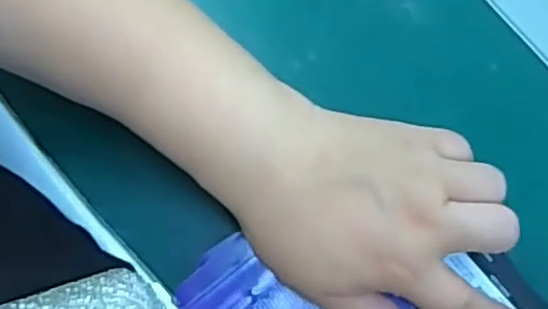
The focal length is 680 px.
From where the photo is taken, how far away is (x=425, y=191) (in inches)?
12.04

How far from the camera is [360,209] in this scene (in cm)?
30.0

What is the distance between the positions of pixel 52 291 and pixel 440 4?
263 mm

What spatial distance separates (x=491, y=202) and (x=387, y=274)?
0.058 metres

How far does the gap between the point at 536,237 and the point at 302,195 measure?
0.146m

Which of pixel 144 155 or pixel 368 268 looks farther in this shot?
pixel 144 155

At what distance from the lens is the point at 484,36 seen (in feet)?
1.275

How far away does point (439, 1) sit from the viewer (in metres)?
0.397

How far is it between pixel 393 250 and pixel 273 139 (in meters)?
0.071

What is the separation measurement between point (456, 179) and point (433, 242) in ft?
0.102

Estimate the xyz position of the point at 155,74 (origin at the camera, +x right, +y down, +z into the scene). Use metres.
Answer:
(-0.051, -0.035, 0.299)

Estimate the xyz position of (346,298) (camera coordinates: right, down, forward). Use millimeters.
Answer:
(34, 64, 319)

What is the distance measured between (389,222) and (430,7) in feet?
0.514

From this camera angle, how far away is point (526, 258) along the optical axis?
360mm

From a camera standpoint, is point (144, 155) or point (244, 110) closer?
point (244, 110)

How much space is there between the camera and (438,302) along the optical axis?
313mm

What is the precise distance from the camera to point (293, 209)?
0.989ft

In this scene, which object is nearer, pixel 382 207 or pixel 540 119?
pixel 382 207

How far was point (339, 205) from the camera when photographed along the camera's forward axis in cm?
29.9

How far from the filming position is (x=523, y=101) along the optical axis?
38.1 centimetres

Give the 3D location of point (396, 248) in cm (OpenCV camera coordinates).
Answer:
(5.4, 4.0, 30.0)
